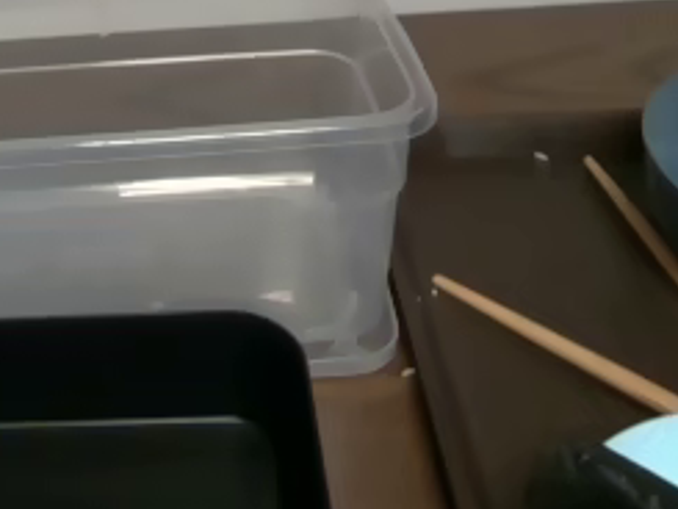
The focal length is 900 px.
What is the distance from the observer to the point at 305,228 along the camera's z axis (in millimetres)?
309

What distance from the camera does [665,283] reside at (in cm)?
39.0

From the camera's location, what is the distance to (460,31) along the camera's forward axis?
598mm

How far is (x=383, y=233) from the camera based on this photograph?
1.055 ft

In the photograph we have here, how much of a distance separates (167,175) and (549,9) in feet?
1.374

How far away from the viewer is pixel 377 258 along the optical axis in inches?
12.89

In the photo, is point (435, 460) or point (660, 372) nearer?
point (435, 460)

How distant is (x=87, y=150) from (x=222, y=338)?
81 mm

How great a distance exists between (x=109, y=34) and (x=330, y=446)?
20.3cm

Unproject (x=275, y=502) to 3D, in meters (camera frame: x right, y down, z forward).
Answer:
(-0.021, 0.077, 0.292)

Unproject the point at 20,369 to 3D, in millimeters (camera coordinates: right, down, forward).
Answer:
(-109, 40, 300)

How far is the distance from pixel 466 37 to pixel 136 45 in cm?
26.3

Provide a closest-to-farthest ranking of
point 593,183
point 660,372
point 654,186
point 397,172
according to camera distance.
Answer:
point 397,172, point 660,372, point 654,186, point 593,183

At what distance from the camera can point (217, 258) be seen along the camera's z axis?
31.1 cm

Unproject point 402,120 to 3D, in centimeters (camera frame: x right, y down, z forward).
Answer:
(1.8, -4.2, 28.5)

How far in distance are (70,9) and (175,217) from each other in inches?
5.92

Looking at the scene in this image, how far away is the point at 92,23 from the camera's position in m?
0.386

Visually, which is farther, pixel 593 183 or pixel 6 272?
pixel 593 183

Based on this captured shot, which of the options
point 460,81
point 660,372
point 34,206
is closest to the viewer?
point 34,206

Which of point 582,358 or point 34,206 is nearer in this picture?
point 34,206

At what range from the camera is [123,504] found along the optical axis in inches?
11.23

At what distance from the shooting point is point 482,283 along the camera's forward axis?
38.4cm

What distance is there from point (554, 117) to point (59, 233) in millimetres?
289
